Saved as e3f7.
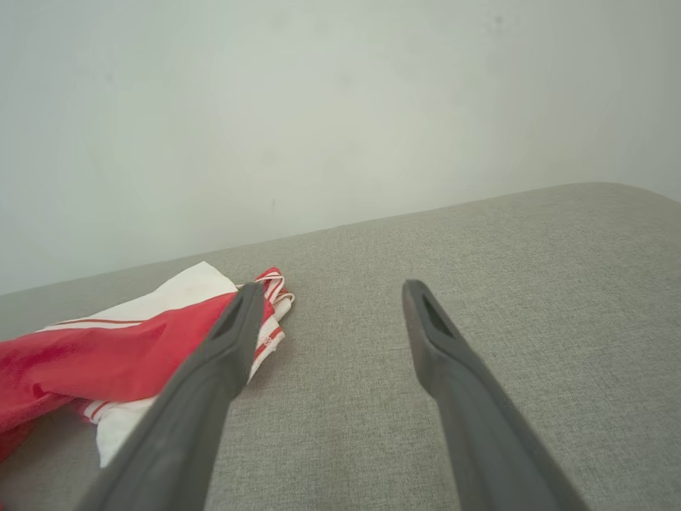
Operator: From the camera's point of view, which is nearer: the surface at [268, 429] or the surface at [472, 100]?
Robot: surface at [268, 429]
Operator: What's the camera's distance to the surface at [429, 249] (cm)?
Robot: 34.3
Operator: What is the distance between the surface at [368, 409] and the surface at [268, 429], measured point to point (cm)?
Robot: 6.1
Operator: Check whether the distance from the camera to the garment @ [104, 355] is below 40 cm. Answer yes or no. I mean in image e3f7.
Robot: Yes
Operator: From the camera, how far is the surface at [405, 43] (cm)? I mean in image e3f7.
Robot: 52.0
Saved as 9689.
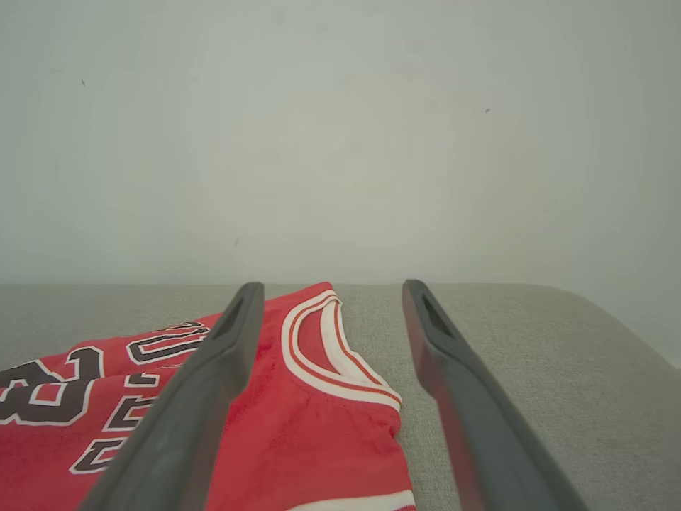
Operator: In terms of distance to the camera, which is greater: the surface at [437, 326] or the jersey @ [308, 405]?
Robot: jersey @ [308, 405]
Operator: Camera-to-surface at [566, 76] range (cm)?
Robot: 49.0
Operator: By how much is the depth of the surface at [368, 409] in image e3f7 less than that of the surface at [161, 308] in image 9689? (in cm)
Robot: 19.1
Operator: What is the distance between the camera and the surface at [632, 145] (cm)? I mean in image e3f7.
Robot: 56.8
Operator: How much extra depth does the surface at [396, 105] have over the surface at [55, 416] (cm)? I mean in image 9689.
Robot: 30.1
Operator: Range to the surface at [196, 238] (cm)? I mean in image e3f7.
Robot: 64.4
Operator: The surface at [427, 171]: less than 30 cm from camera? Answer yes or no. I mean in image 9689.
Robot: No
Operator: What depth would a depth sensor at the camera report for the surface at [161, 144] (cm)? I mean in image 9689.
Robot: 53.5
